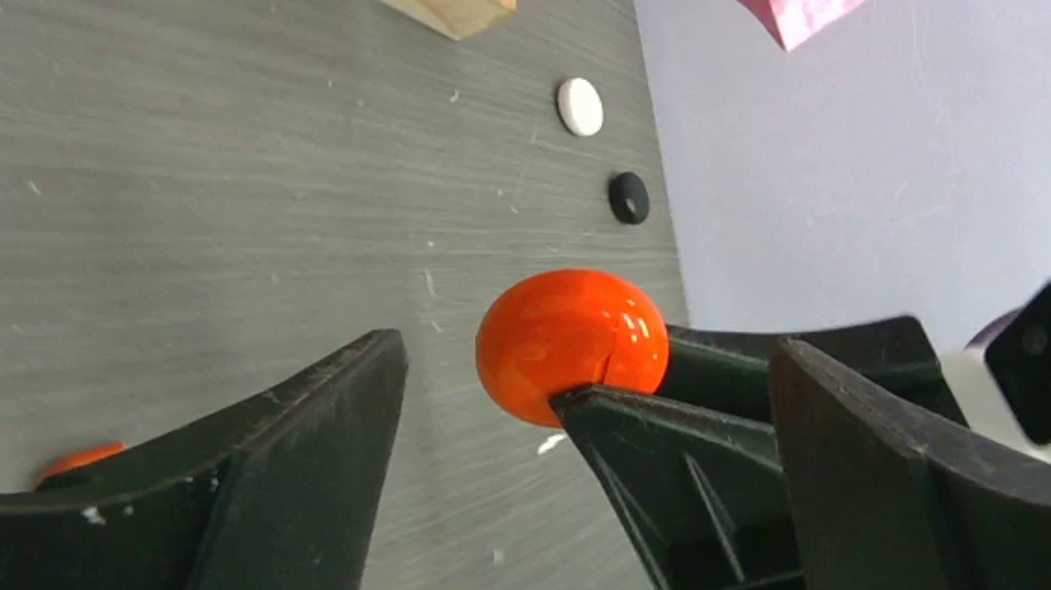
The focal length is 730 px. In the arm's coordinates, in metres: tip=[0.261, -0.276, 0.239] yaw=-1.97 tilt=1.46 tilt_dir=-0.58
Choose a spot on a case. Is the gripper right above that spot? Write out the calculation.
Case: at (572, 344)
Where the gripper would land: (52, 464)
Gap right in the picture ≈ 0.015 m
Gap up in the picture ≈ 0.010 m
Picture right, in the arm's axes = (cos(yaw), sin(yaw)) = (cos(-1.97), sin(-1.97)) = (-0.389, -0.921)
Picture up, in the arm's axes = (-sin(yaw), cos(yaw)) = (0.921, -0.389)
Move = gap right × picture right + gap up × picture up = 0.015 × (-0.389, -0.921) + 0.010 × (0.921, -0.389) = (0.003, -0.018) m
New position = tip + move = (0.261, -0.276) + (0.003, -0.018) = (0.264, -0.294) m
Length of the move = √(0.003² + (-0.018)²) = 0.018 m
Lined up (within 0.02 m)? 0.018 < 0.02, so yes
